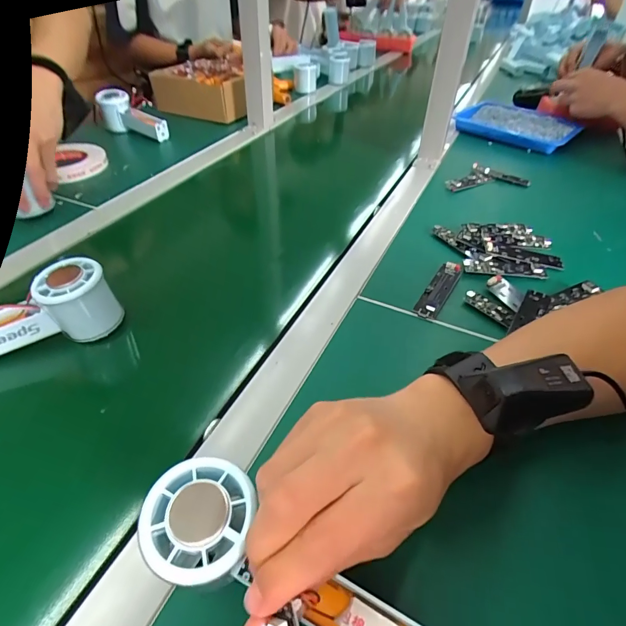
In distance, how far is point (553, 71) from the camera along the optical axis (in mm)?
1253

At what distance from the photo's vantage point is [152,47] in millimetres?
989

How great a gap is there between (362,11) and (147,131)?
99.6cm

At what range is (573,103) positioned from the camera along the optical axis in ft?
2.544

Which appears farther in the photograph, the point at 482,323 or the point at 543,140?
the point at 543,140

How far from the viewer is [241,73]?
0.776 m

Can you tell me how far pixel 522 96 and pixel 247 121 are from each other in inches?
25.51

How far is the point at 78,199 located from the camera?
21.76 inches

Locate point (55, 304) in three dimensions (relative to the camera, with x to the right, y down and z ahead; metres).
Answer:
(-0.215, -0.007, 0.325)

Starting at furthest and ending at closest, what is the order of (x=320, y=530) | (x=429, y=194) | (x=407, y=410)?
(x=429, y=194), (x=407, y=410), (x=320, y=530)

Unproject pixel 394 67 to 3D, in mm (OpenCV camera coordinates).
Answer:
(300, -901, 1431)

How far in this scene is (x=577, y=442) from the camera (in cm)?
28.0

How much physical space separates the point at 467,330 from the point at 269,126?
0.603m

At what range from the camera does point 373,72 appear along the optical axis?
124.1cm

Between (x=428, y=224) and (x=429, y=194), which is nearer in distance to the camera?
(x=428, y=224)

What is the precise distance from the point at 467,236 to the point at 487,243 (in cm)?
2.6

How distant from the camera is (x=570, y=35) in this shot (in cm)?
133.7

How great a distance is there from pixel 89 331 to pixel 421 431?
0.303 meters

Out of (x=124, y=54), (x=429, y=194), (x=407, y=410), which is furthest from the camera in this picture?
(x=124, y=54)

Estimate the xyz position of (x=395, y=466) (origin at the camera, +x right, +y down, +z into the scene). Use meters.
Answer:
(0.037, 0.068, 0.174)

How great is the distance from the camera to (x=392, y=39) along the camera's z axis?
1483 mm

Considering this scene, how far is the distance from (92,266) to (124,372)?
120mm
